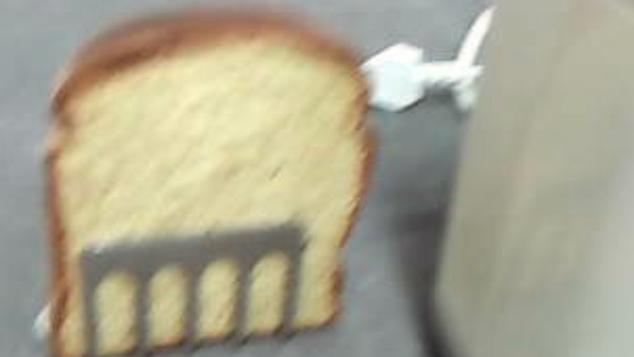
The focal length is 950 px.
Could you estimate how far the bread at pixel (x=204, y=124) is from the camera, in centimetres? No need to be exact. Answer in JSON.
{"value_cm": 30}
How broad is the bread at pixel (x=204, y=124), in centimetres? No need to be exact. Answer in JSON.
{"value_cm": 11}
